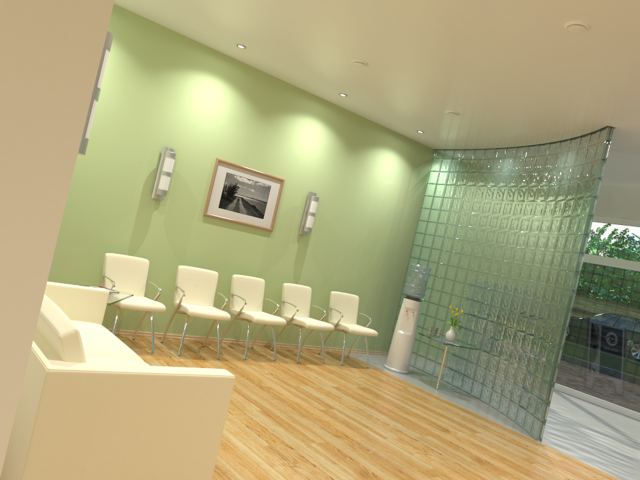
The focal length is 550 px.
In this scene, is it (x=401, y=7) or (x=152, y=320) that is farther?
(x=152, y=320)

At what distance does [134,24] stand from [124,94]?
2.38ft

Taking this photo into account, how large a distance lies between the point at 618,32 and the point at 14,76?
3.79 m

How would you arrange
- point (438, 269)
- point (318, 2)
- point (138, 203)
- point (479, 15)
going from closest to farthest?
point (479, 15), point (318, 2), point (138, 203), point (438, 269)

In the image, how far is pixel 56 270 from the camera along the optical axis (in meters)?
5.60

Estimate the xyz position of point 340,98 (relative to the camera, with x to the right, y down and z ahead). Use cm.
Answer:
(26, -182, 711)

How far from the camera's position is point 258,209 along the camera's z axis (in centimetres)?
695

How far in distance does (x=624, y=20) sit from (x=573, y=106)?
73.9 inches

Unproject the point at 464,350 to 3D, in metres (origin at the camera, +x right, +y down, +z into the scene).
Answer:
(1.97, 1.51, 7.53)

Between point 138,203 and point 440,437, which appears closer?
point 440,437

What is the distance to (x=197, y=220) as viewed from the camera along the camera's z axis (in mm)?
6470

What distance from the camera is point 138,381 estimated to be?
240cm

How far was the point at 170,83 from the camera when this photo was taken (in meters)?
6.05

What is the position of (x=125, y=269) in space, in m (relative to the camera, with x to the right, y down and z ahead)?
(-2.05, 0.31, 5.84)

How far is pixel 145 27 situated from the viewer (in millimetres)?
5805

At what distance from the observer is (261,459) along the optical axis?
364cm

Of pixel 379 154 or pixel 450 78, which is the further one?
pixel 379 154

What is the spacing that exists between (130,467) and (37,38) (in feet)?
5.86

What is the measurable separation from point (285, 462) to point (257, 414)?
888 millimetres

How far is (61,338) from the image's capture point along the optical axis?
7.53 ft

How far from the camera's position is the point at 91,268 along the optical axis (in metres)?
5.80

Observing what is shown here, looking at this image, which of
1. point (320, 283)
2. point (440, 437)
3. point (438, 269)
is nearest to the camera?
point (440, 437)

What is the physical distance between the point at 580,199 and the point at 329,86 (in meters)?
3.14
